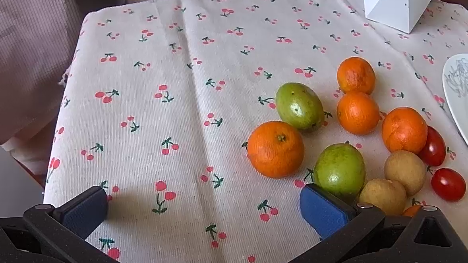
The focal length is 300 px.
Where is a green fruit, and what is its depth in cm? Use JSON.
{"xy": [299, 107], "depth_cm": 16.7}
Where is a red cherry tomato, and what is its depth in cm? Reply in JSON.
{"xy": [447, 182], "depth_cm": 13.4}
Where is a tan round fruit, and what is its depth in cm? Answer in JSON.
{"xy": [405, 168], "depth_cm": 13.6}
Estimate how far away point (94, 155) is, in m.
0.169
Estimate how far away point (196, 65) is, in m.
0.224
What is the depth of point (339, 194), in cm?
13.3
